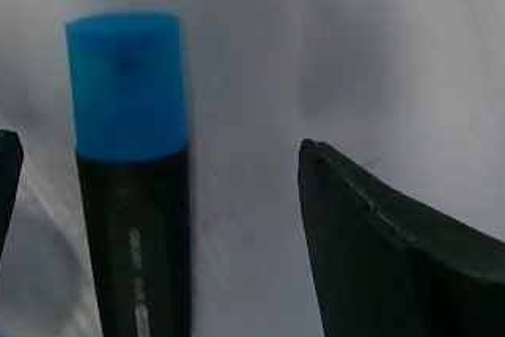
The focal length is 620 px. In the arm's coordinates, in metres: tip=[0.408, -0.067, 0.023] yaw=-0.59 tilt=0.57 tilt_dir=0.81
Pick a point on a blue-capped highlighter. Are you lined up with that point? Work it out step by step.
Blue-capped highlighter: pixel (129, 219)
Spot straight below the gripper: (154, 150)
Error right in the picture ≈ -0.006 m
Error up in the picture ≈ -0.017 m
Picture right, in the arm's axes = (cos(yaw), sin(yaw)) = (cos(-0.59), sin(-0.59)) = (0.831, -0.556)
Picture up, in the arm's axes = (-sin(yaw), cos(yaw)) = (0.556, 0.831)
Move = error right × picture right + error up × picture up = -0.006 × (0.831, -0.556) + (-0.017) × (0.556, 0.831) = (-0.014, -0.011) m
New position = tip + move = (0.408, -0.067) + (-0.014, -0.011) = (0.394, -0.078) m
Length of the move = √((-0.014)² + (-0.011)²) = 0.018 m
Lined up (within 0.02 m)? 0.018 < 0.02, so yes
